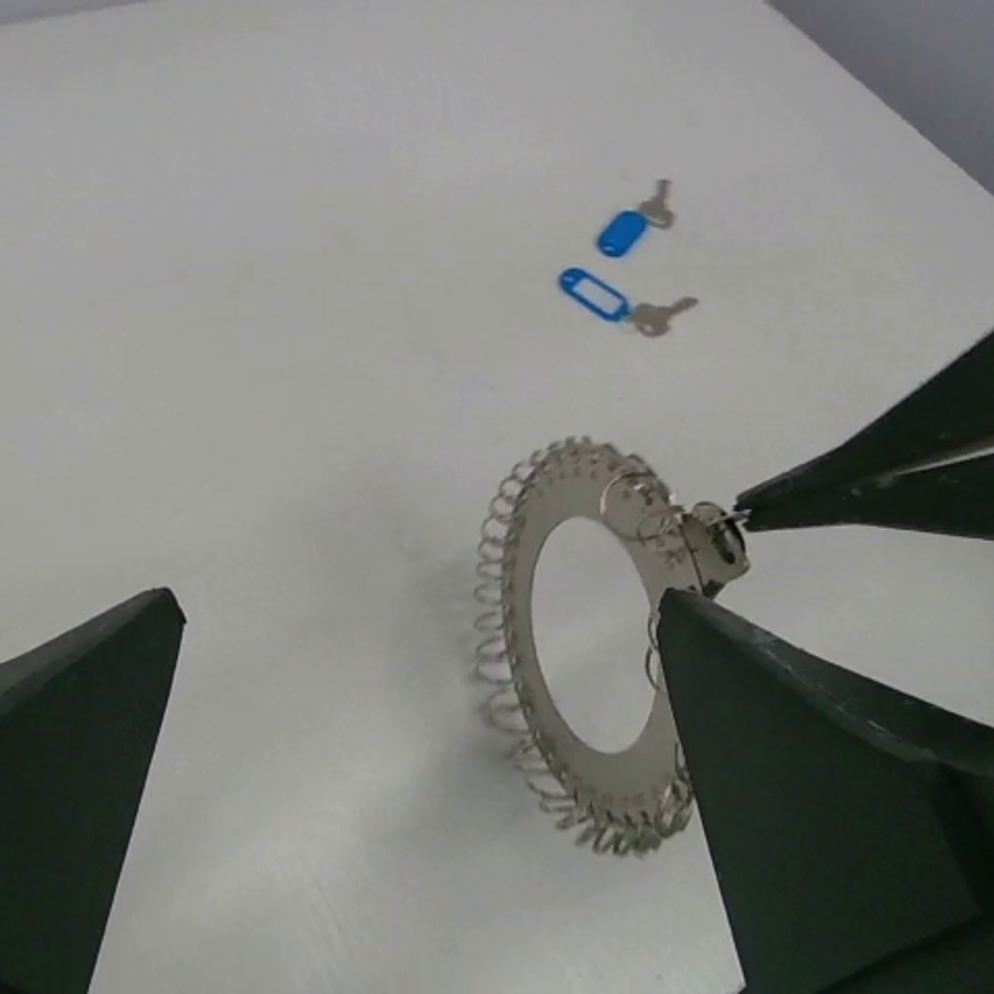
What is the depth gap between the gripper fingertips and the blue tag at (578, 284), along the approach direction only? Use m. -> 0.349m
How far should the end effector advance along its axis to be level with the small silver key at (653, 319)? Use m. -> 0.329m
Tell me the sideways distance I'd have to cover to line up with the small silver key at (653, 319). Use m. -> right 0.143m
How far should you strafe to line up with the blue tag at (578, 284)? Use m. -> right 0.097m
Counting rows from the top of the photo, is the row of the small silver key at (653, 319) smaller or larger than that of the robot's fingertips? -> smaller
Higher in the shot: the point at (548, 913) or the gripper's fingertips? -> the gripper's fingertips
